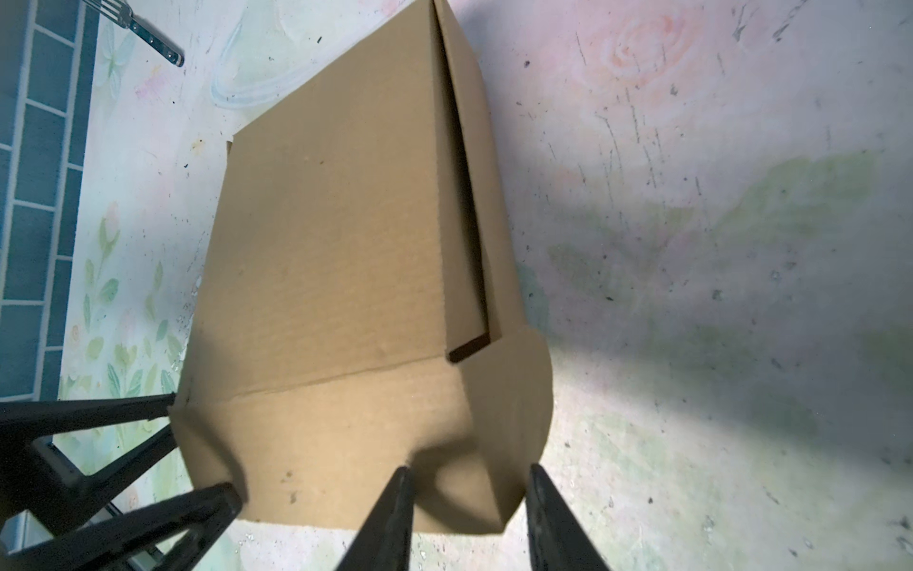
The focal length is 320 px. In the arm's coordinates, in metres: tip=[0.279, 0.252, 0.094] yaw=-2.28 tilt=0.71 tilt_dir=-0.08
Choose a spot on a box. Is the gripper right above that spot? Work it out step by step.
Box: at (366, 361)
Spot straight below the gripper: (460, 483)
Gap right in the image ~ -0.028 m
Gap up in the image ~ 0.033 m
Image right, in the arm's axes = (cos(yaw), sin(yaw)) = (cos(-2.28), sin(-2.28)) = (-0.651, -0.759)
Image up, in the arm's axes = (-sin(yaw), cos(yaw)) = (0.759, -0.651)
Move = gap right * image right + gap up * image up = -0.028 * (-0.651, -0.759) + 0.033 * (0.759, -0.651) = (0.043, 0.000) m
Goal = tip + move = (0.279, 0.252) + (0.043, 0.000) = (0.322, 0.252) m
Distance to move = sqrt(0.043**2 + 0.000**2) = 0.043 m
Lined up (within 0.02 m)? 0.043 >= 0.02, so no
